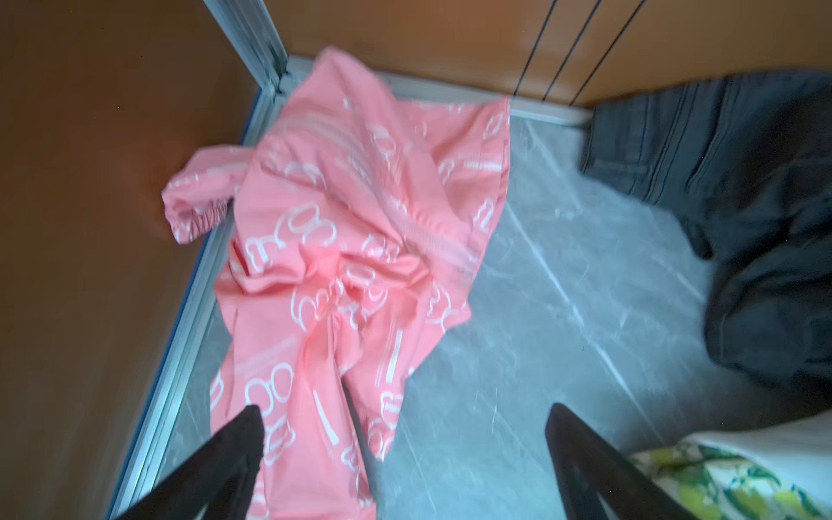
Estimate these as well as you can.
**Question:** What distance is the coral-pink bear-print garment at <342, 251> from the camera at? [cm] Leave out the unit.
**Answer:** 24.4

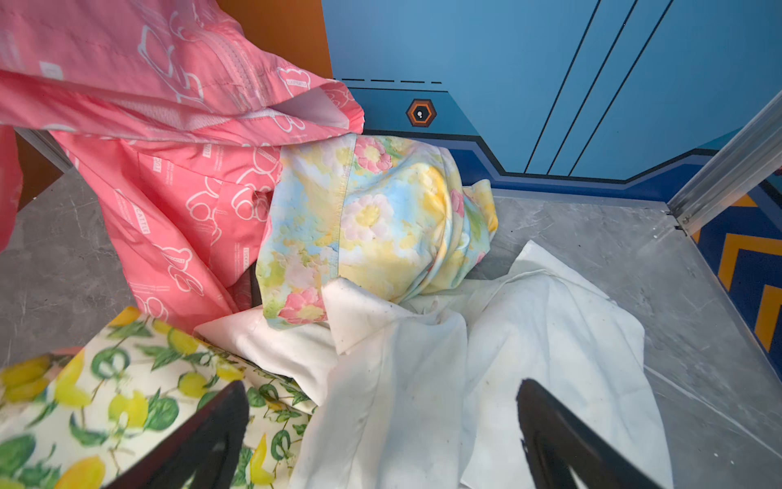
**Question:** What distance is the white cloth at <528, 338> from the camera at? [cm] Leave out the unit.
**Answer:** 22.1

